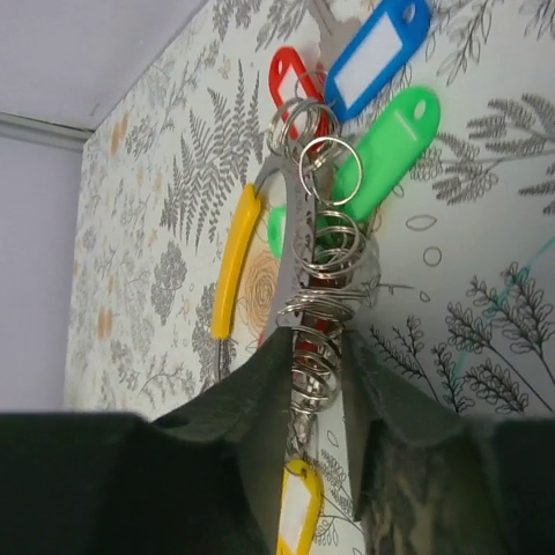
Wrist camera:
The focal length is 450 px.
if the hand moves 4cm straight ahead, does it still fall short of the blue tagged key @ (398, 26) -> Yep
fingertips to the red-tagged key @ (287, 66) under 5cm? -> Nope
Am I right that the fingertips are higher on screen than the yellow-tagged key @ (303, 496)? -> Yep.
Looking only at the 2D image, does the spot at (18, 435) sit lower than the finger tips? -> Yep.
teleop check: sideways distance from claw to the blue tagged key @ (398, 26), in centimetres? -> About 2.5cm right, I think.
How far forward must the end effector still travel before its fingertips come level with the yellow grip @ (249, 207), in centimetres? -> Close to 7.9cm.
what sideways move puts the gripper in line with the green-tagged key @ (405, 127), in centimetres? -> Roughly 2.6cm right for the green-tagged key @ (405, 127).
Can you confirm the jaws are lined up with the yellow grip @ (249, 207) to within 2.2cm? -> Nope
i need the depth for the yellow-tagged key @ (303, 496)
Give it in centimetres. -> Estimated at 17.0cm.
